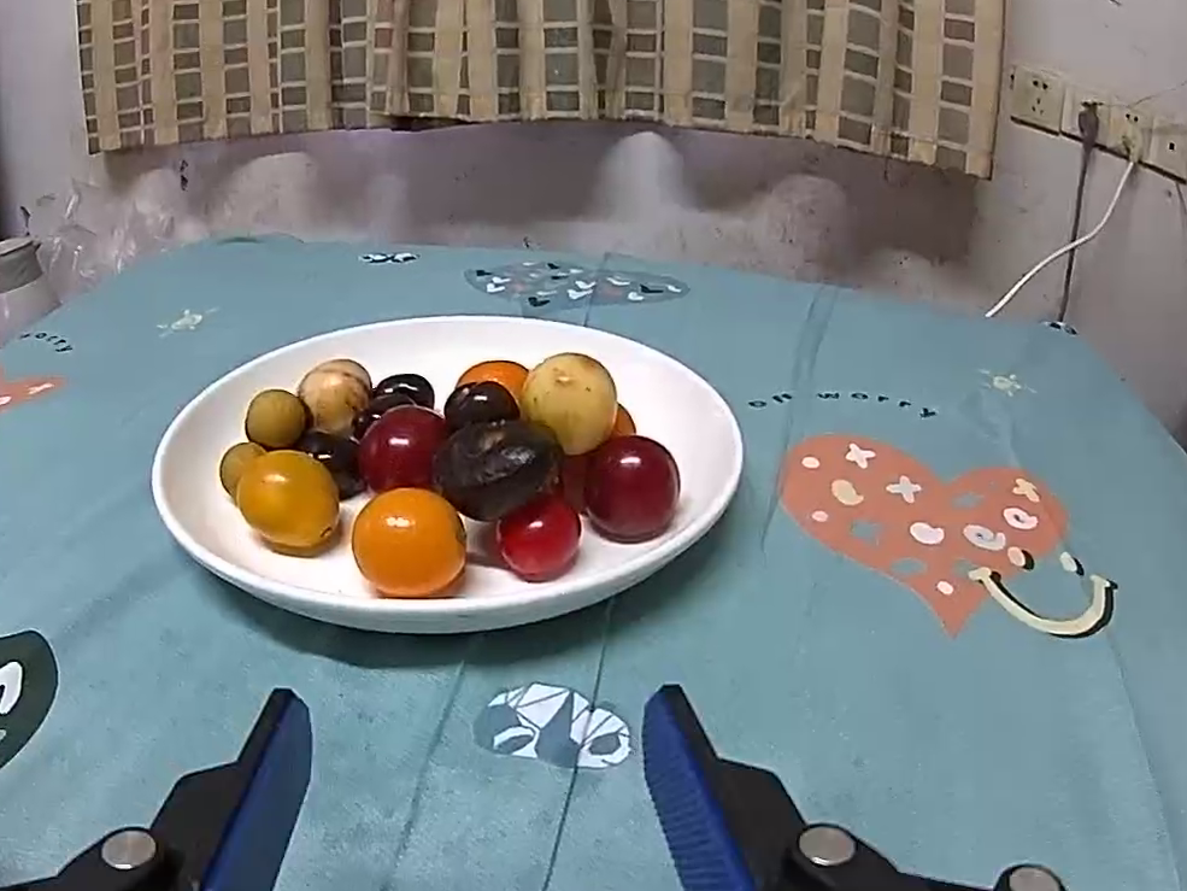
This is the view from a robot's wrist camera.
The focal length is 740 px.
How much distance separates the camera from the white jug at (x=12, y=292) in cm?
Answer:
87.6 centimetres, roughly.
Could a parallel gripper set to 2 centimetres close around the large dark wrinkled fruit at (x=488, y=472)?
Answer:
no
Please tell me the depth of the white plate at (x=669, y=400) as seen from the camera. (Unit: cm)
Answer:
Depth: 35.4 centimetres.
